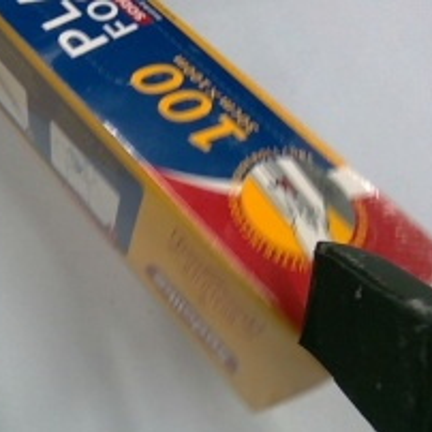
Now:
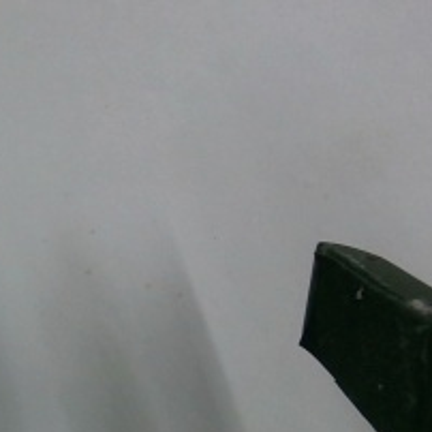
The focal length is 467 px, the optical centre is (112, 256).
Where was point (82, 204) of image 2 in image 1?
[110, 258]
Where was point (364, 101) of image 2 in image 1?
hidden
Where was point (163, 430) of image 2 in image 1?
[159, 402]
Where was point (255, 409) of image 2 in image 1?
[220, 391]
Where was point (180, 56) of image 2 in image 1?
hidden
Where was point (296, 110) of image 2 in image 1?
hidden
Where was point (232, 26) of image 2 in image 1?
hidden
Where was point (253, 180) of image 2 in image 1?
hidden
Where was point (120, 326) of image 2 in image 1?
[133, 336]
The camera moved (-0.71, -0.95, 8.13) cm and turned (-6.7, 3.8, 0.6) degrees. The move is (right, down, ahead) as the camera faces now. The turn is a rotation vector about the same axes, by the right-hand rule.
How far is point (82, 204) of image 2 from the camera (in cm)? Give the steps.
Same point in image 1: (110, 258)
Lens distortion: small
With the camera's turn undone = (110, 258) rotated by (6.7, -3.8, -0.6) degrees = (79, 203)
Disparity in x = 79 - 82 = -3 px, too small to triangulate
Estimated depth ~ 15.1 cm
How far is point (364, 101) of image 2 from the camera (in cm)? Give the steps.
Same point in image 1: hidden, so can't triangulate
Estimated depth ~ 17.6 cm
